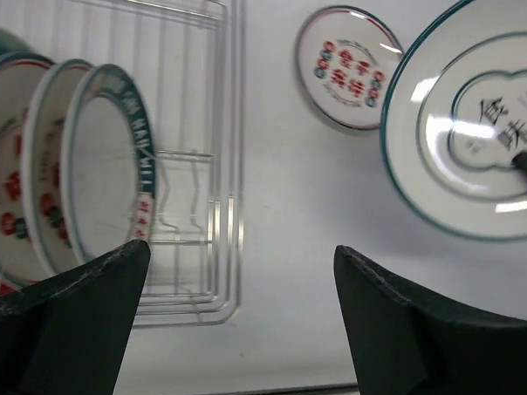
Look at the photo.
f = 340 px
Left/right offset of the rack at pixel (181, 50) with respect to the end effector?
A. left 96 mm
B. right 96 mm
A
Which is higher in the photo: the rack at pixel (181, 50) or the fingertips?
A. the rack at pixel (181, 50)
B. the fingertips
A
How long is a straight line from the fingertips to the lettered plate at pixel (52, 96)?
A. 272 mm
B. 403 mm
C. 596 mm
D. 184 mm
D
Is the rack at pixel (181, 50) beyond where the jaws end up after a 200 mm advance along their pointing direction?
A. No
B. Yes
B
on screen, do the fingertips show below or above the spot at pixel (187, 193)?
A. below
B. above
A
